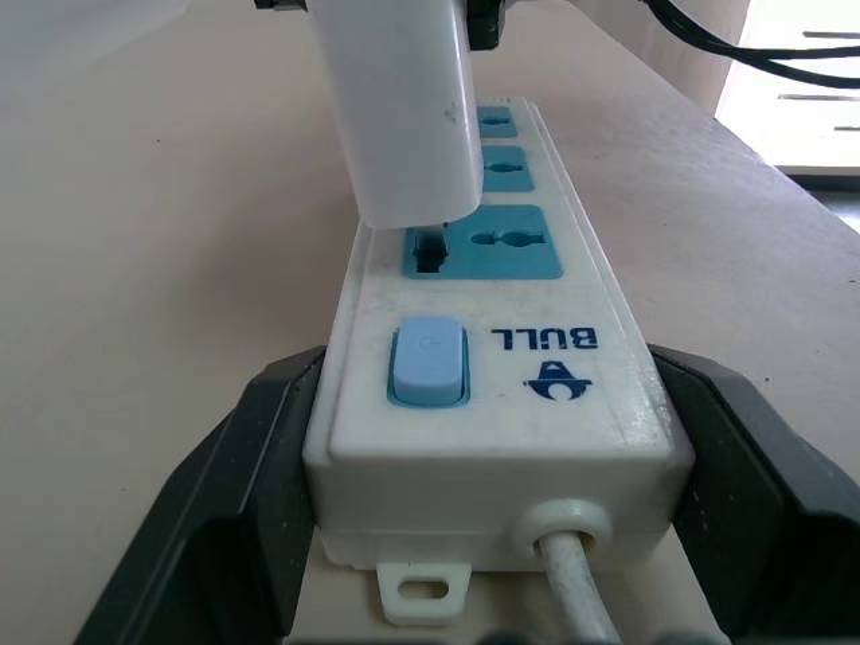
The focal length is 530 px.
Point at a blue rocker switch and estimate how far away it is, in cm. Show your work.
Location: (427, 366)
Endpoints: (393, 361), (464, 361)
Apparent size = 464 - 393 = 71 px
Actual size ≈ 1.1 cm
Distance from the camera = focal length · actual size / apparent size = 530 · 1.1 / 71 = 8.2 cm
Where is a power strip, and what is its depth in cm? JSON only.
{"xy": [493, 413], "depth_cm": 8.0}
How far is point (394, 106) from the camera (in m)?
0.082
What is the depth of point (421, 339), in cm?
8.8
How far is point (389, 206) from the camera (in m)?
0.100
